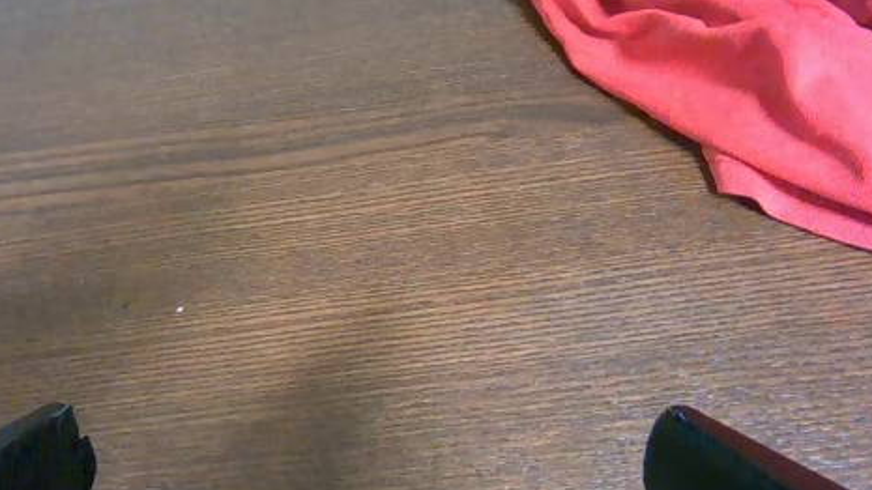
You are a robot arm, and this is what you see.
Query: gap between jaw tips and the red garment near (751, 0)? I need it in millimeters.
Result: It measures 223 millimeters.
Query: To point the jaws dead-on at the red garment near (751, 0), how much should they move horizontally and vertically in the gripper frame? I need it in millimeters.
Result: Move 142 millimeters right and 51 millimeters up.
